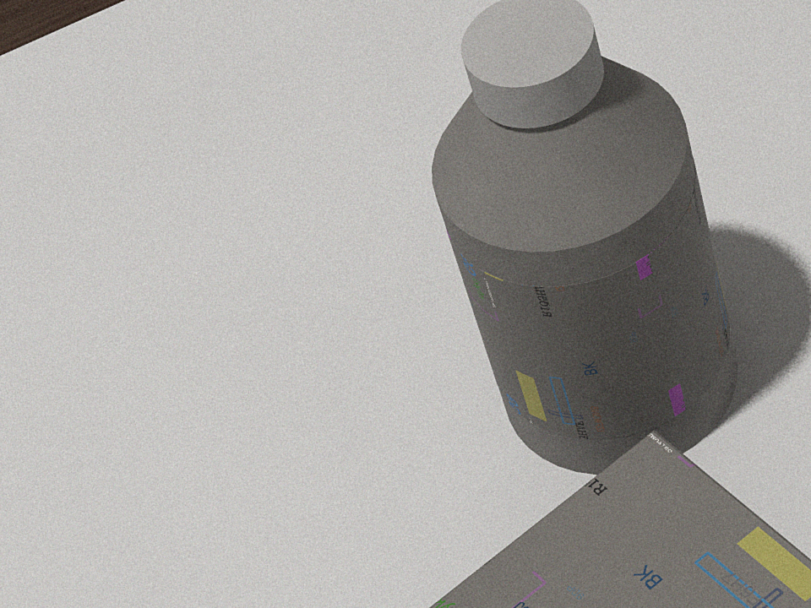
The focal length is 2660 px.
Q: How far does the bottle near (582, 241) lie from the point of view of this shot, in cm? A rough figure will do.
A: 60
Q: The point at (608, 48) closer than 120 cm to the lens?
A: yes
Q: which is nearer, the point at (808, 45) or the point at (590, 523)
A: point at (590, 523)
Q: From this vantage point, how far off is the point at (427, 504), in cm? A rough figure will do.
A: 67
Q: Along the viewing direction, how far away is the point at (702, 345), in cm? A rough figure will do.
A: 64
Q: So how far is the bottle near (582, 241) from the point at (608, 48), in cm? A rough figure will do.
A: 17
